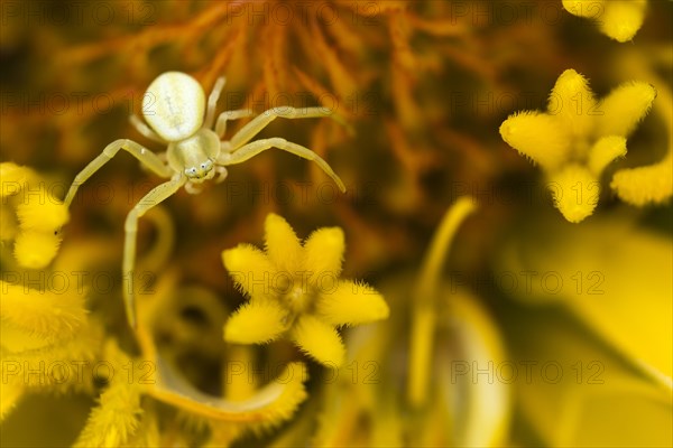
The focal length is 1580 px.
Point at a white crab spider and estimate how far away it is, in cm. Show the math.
Position in the image: (190, 150)
Edge pixels: (66, 204), (322, 108)
Size in the image = √((322 − 66)² + (204 − 108)²) = 273 px
Physical size ≈ 1.3 cm
Depth = focal length × physical size / size in the image = 1580 × 1.3 / 273 = 7.5 cm
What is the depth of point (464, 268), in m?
0.081
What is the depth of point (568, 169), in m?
0.070
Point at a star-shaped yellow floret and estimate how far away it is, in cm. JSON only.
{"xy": [298, 291], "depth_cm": 6.8}
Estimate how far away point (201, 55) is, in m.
0.076
